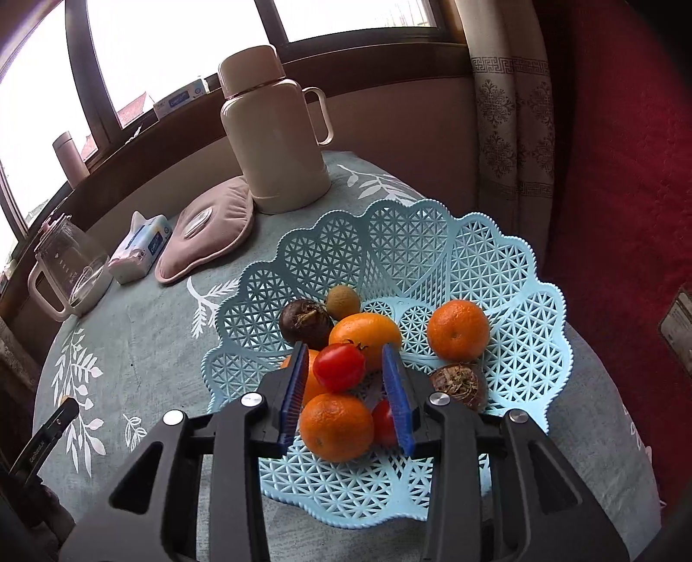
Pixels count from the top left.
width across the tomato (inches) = 1.1
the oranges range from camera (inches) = 4.4
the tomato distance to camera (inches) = 5.1
